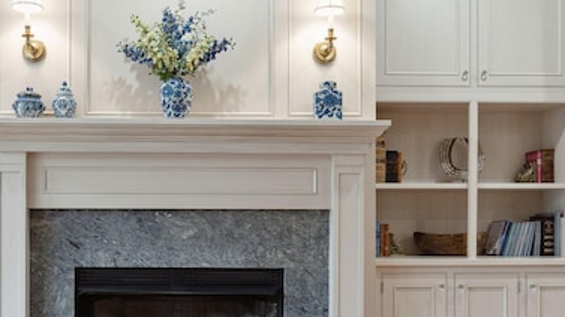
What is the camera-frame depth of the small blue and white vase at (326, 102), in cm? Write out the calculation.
Edges: (327, 80), (327, 119)
True span across the line of sight ≈ 19.7 cm
Span in the image = 119 - 80 = 39 px
Focal length ≈ 680 px
Distance from the camera = focal length × true span / span in the image = 680 × 19.7 / 39 = 343.5 cm
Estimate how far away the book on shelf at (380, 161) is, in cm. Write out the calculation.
Edges: (381, 135), (380, 183)
True span across the line of sight ≈ 27.7 cm
Span in the image = √((381 - 380)² + (183 - 135)²) = 48 px
Distance from the camera = focal length × true span / span in the image = 680 × 27.7 / 48 = 392.4 cm
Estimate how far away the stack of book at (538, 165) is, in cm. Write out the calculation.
Edges: (541, 148), (541, 183)
True span across the line of sight ≈ 20.5 cm
Span in the image = 183 - 148 = 35 px
Distance from the camera = focal length × true span / span in the image = 680 × 20.5 / 35 = 398.3 cm
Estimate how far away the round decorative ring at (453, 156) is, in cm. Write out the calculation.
Edges: (438, 159), (485, 159)
True span across the line of sight ≈ 28.7 cm
Span in the image = 485 - 438 = 47 px
Distance from the camera = focal length × true span / span in the image = 680 × 28.7 / 47 = 415.2 cm
